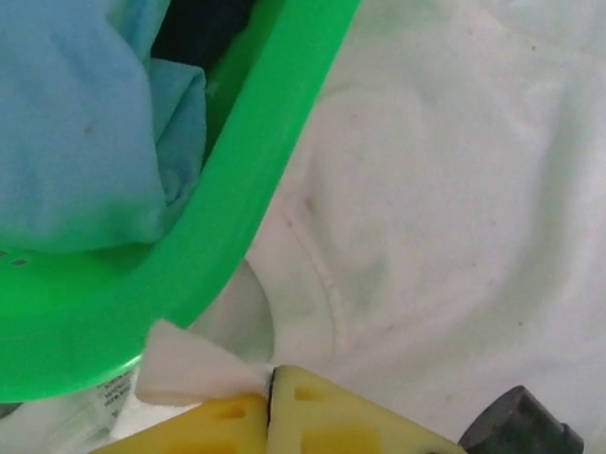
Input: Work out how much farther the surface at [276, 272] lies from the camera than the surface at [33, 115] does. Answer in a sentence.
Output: The range offset of the surface at [276, 272] beyond the surface at [33, 115] is 0.072 m.
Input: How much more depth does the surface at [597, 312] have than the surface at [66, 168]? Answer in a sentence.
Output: From the camera, the surface at [597, 312] is more distant than the surface at [66, 168] by 0.086 m.
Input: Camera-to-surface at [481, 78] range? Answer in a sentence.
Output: The surface at [481, 78] appears at a camera distance of 0.216 m.
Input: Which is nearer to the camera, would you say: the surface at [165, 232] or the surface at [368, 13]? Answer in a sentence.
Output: Out of the surface at [165, 232] and the surface at [368, 13], closest to the camera is the surface at [165, 232].
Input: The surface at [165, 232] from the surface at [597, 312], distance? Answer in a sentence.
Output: Between the surface at [165, 232] and the surface at [597, 312], the distance is 0.178 m.
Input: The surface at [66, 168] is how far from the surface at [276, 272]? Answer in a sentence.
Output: The estimated distance from the surface at [66, 168] to the surface at [276, 272] is 0.101 m.
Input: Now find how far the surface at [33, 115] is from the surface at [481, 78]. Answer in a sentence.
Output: The Euclidean distance from the surface at [481, 78] to the surface at [33, 115] measures 0.172 m.
